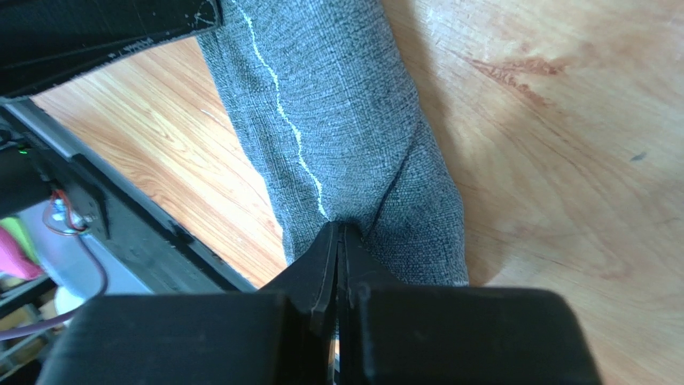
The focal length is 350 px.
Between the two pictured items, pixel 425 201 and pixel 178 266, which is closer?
pixel 425 201

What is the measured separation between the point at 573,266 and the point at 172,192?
23.8 centimetres

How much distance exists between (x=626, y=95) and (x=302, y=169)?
107 mm

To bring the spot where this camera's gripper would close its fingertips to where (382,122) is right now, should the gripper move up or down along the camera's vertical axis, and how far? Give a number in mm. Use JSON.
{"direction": "up", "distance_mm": 39}

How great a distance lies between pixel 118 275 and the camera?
418mm

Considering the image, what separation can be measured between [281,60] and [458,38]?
0.195ft

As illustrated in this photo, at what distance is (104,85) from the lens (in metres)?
0.225

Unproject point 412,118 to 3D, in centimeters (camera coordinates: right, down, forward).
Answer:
(2.4, -2.3, 11.0)

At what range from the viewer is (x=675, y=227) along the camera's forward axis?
92mm

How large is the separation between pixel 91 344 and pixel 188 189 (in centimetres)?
21.5

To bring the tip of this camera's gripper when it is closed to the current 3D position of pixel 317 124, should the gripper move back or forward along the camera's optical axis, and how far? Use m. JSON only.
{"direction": "back", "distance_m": 0.026}

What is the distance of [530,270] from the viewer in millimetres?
122

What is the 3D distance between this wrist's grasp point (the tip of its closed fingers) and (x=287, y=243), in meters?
0.030

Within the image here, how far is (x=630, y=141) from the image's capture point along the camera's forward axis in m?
0.088

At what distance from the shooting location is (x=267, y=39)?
4.78 inches

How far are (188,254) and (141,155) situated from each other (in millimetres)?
93

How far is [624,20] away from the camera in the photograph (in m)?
0.078

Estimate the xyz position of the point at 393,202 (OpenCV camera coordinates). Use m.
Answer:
(0.020, 0.004, 0.121)

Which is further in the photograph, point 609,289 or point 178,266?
point 178,266

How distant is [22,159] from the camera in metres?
0.333

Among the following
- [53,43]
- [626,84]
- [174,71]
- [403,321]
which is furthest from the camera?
[174,71]

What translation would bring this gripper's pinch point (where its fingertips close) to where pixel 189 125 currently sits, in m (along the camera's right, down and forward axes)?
(-0.083, -0.054, 0.044)

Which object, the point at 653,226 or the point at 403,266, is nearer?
the point at 653,226

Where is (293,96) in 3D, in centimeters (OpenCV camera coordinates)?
(-1.6, -3.4, 12.5)

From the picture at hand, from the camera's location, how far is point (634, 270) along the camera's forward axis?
10.3 centimetres

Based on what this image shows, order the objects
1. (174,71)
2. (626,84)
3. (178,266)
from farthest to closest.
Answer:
(178,266) → (174,71) → (626,84)

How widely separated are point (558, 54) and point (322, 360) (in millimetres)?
93
